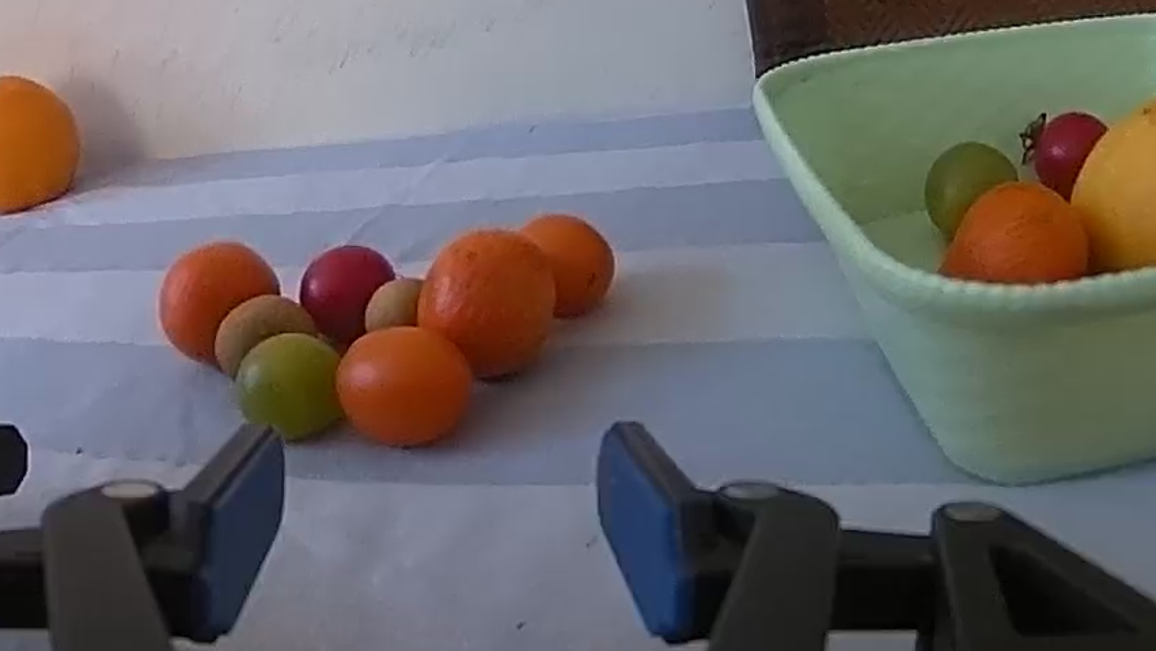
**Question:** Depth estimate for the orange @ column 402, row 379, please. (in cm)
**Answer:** 22.7cm

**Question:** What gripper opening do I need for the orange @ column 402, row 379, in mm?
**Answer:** 31mm

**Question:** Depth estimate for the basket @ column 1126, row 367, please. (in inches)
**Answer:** 5.7in

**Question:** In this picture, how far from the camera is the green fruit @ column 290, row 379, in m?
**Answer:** 0.245m

